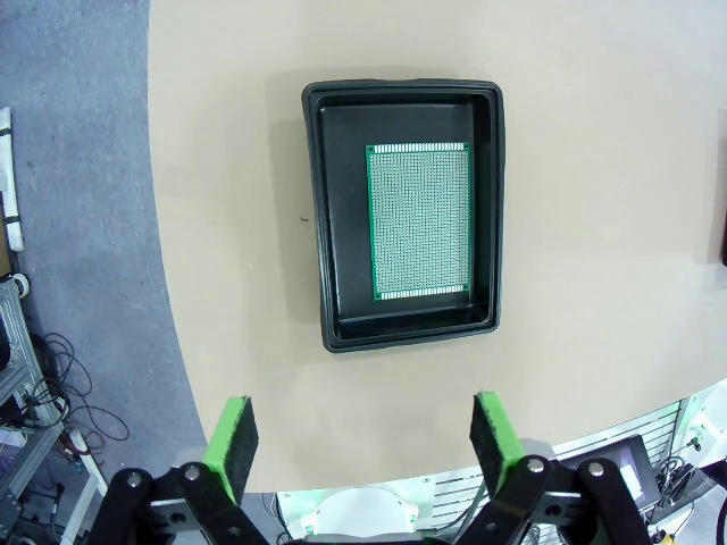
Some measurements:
is the point at column 676, row 430 nearer to camera compared to the ESD tray at column 322, row 217
Answer yes or no.
no
Is the point at column 688, row 470 nearer than 0.3 meters to the camera or not? Answer yes or no.
no
Would the point at column 337, row 407 be farther from the viewpoint than the point at column 489, row 191? Answer yes or no.
yes
Determine whether the point at column 308, row 231 or the point at column 93, row 390 is closer to the camera.
point at column 308, row 231
Distance of the point at column 286, row 215 from the lens? In metres, please. Leave out the unit.
0.293
